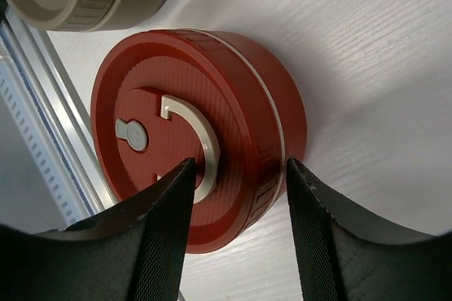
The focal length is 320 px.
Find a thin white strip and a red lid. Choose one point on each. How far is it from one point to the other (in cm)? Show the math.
Thin white strip: pixel (241, 56), depth ≈ 14.8 cm
Red lid: pixel (179, 93), depth ≈ 15.1 cm
Offset across the image ≈ 3.4 cm
Depth offset = 15.1 - 14.8 = 0.3 cm
Distance = sqrt(offset across the image^2 + depth offset^2) = sqrt(3.4^2 + 0.3^2) = 3.4 cm
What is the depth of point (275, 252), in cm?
21.6
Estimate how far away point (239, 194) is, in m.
0.142
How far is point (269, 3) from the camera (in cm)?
17.6
